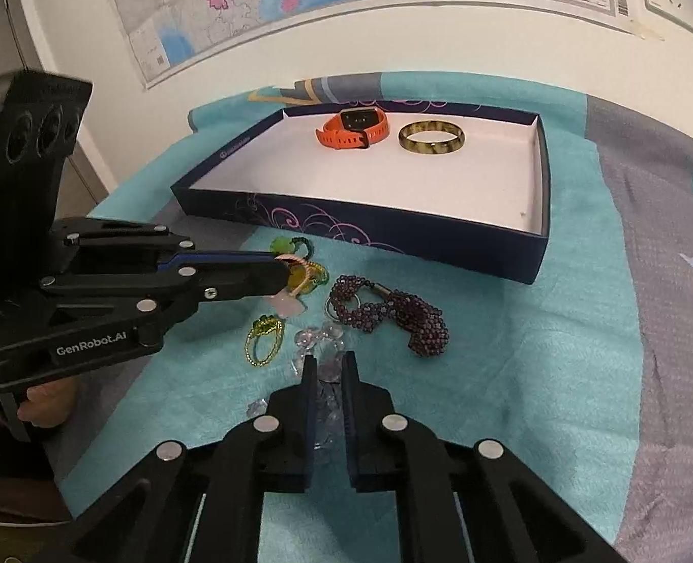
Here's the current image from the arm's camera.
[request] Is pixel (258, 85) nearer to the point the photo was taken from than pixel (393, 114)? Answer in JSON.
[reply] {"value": false}
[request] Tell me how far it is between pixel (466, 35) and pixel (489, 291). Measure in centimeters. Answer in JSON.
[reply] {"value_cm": 31.5}
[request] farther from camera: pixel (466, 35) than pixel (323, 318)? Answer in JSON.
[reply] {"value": true}
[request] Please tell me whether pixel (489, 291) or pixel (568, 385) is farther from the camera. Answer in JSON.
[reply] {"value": "pixel (489, 291)"}
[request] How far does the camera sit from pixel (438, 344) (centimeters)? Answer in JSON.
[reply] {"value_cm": 12.6}
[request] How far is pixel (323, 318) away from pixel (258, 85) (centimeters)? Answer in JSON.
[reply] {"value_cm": 47.7}
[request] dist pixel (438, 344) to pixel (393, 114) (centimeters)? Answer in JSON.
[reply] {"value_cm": 25.8}
